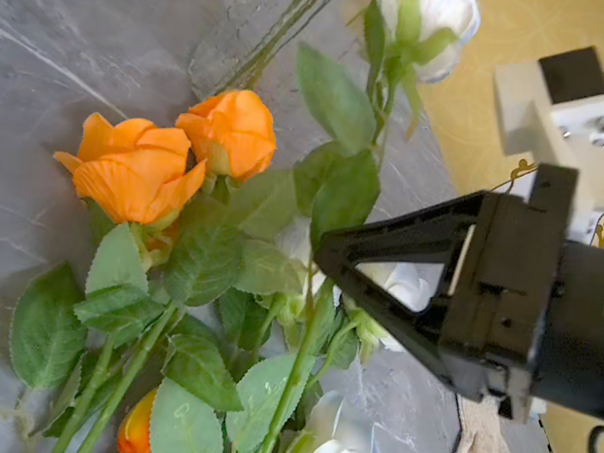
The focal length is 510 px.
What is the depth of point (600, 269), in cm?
16.1
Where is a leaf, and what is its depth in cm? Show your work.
Position in the image: (45, 337)
Edges: (40, 275), (53, 386)
Span in the image = sqrt((53 - 40)^2 + (386 - 275)^2) = 112 px
Physical span ≈ 5.1 cm
Distance from the camera = focal length * physical span / span in the image = 510 * 5.1 / 112 = 23.2 cm
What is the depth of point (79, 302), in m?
0.242
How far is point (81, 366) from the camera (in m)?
0.256
